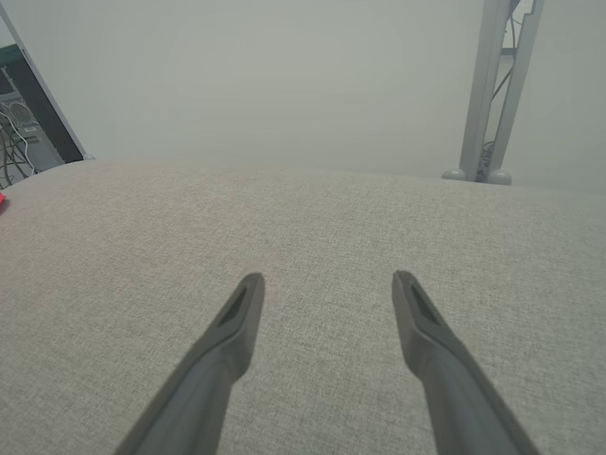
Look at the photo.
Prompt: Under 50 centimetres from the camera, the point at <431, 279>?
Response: Yes

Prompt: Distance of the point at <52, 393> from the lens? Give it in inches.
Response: The range from the camera to the point at <52, 393> is 6.8 inches.

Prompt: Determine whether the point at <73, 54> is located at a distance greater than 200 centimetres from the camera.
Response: No

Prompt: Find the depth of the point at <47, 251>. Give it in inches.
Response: The range from the camera to the point at <47, 251> is 11.2 inches.

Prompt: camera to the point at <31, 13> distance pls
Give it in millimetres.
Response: The camera sees the point at <31, 13> at a depth of 674 millimetres.

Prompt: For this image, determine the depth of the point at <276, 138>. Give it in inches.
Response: In camera coordinates, the point at <276, 138> has a depth of 25.8 inches.

